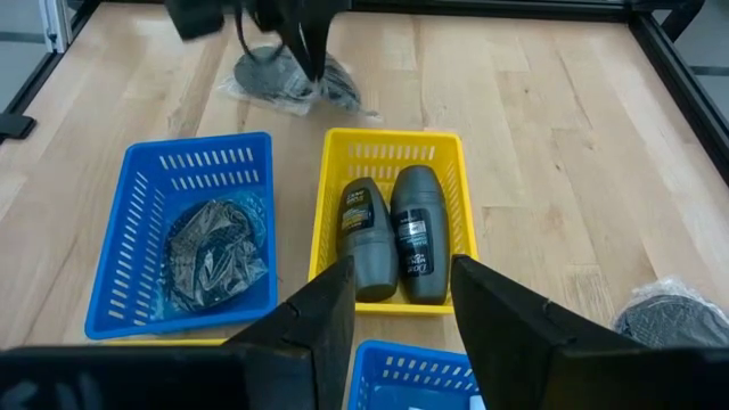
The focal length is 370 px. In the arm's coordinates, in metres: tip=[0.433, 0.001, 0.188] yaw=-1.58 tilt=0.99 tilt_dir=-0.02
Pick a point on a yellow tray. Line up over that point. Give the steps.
Yellow tray: at (392, 160)
Going straight down, the gripper lands at: (378, 386)
Error right in the image ~ 0.012 m
Error up in the image ~ 0.176 m
Image right, in the arm's axes = (cos(yaw), sin(yaw)) = (cos(-1.58), sin(-1.58)) = (-0.009, -1.000)
Image up, in the arm's axes = (-sin(yaw), cos(yaw)) = (1.000, -0.009)
Move = error right * image right + error up * image up = 0.012 * (-0.009, -1.000) + 0.176 * (1.000, -0.009) = (0.176, -0.014) m
New position = tip + move = (0.433, 0.001) + (0.176, -0.014) = (0.609, -0.013) m
Length of the move = sqrt(0.176**2 + (-0.014)**2) = 0.177 m
Lined up before the move (within 0.02 m)? 0.177 >= 0.02, so no
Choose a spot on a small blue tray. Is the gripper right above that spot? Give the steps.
Small blue tray: at (411, 374)
Going straight down, the gripper lands at: (378, 386)
Error right in the image ~ 0.021 m
Error up in the image ~ 0.003 m
Image right, in the arm's axes = (cos(yaw), sin(yaw)) = (cos(-1.58), sin(-1.58)) = (-0.009, -1.000)
Image up, in the arm's axes = (-sin(yaw), cos(yaw)) = (1.000, -0.009)
Move = error right * image right + error up * image up = 0.021 * (-0.009, -1.000) + 0.003 * (1.000, -0.009) = (0.003, -0.021) m
New position = tip + move = (0.433, 0.001) + (0.003, -0.021) = (0.436, -0.020) m
Length of the move = sqrt(0.003**2 + (-0.021)**2) = 0.021 m
Lined up (within 0.02 m)? 0.021 >= 0.02, so no
